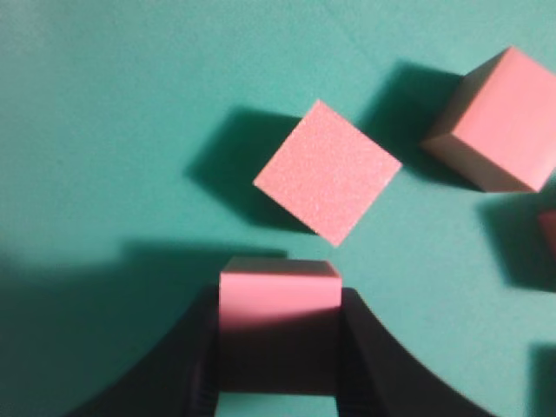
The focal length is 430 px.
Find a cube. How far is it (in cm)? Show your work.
Pixel: (279, 310)
Edges: (219, 323), (338, 327)
Size in pixels = sqrt((338 - 219)^2 + (327 - 323)^2) = 119 px
True size ≈ 2.9 cm
Depth = focal length * true size / size in pixels = 430 * 2.9 / 119 = 10.5 cm
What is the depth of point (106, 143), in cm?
15.5
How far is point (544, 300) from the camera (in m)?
0.152
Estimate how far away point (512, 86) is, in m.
0.125
